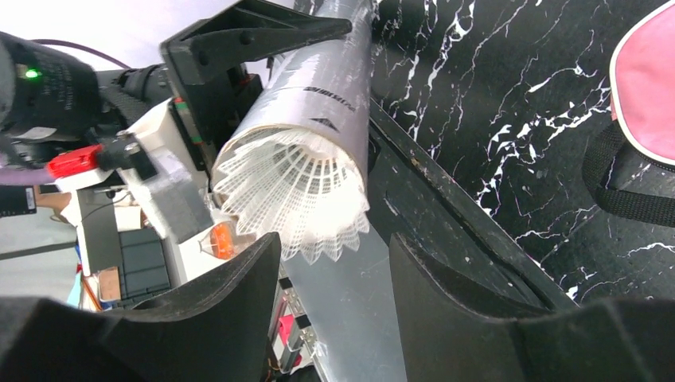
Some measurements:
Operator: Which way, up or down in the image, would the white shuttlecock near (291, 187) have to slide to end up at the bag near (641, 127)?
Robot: Up.
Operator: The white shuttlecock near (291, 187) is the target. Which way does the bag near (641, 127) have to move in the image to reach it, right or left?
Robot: Left.
